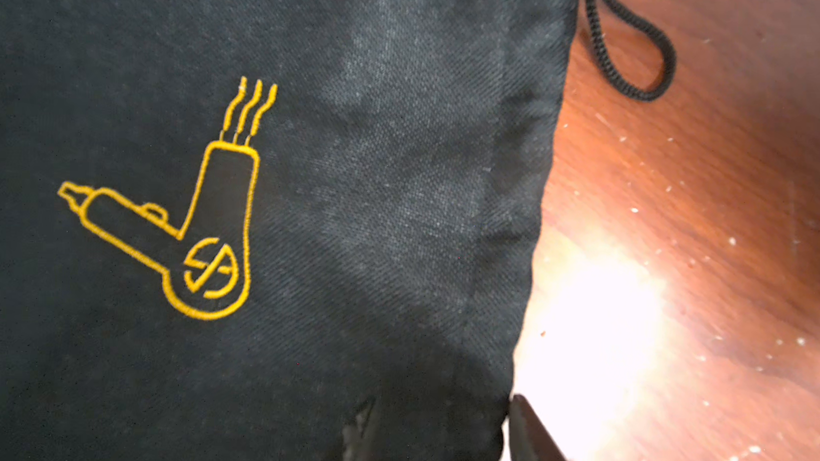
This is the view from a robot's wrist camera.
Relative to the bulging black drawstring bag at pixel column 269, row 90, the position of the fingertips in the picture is lower.
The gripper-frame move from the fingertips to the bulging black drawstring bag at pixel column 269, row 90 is 55 mm to the left, 73 mm up and 48 mm forward.
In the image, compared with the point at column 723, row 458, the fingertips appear higher.
